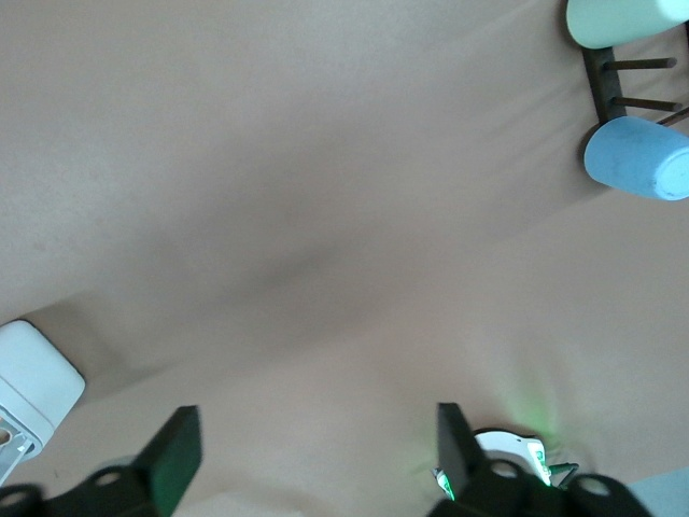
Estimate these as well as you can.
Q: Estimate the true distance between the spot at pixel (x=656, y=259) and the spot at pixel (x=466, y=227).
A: ~28.7 cm
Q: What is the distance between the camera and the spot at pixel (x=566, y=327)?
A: ~64.1 cm
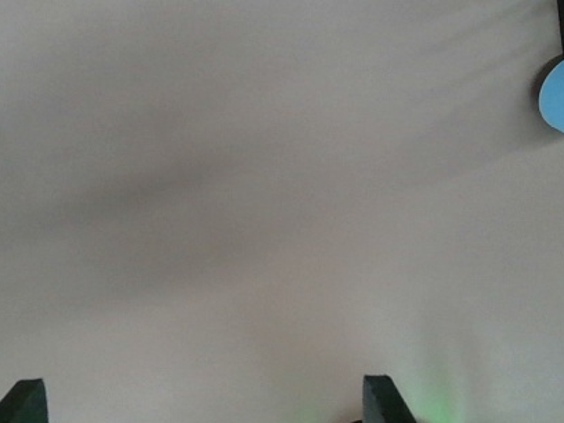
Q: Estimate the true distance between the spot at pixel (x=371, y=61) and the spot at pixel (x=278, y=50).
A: ~9.0 cm
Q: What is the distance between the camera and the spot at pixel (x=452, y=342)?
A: ~68.4 cm
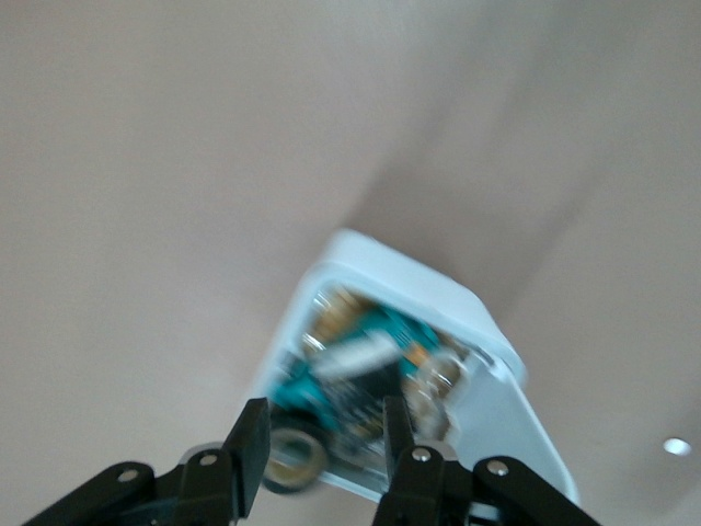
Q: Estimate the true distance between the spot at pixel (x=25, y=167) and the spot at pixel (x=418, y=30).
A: ~34.4 cm
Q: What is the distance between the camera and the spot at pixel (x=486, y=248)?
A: ~35.9 cm
